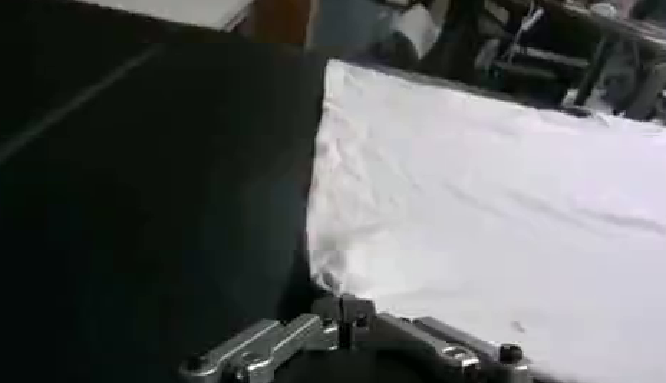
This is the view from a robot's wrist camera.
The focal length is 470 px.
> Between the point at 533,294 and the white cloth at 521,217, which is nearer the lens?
The point at 533,294.
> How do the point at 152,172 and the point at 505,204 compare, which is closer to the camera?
The point at 152,172.
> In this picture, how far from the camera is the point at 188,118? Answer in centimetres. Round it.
About 43cm.
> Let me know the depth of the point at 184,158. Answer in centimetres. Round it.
About 37cm.
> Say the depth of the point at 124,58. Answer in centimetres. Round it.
About 52cm.
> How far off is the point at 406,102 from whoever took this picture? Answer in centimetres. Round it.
About 57cm.
